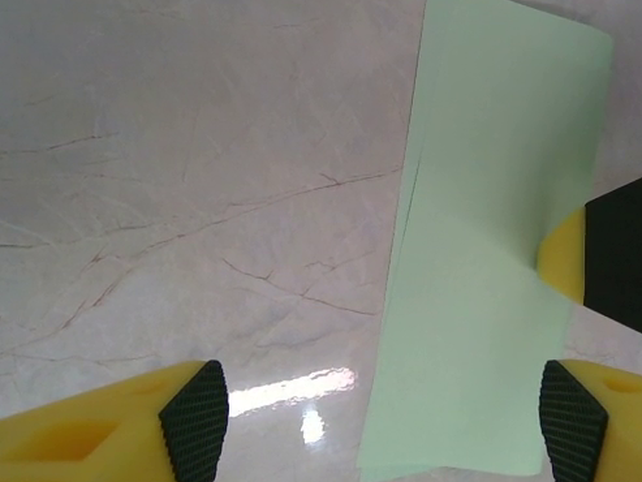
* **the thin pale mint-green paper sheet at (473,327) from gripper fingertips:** 13 cm
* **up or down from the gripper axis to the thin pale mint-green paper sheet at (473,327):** down
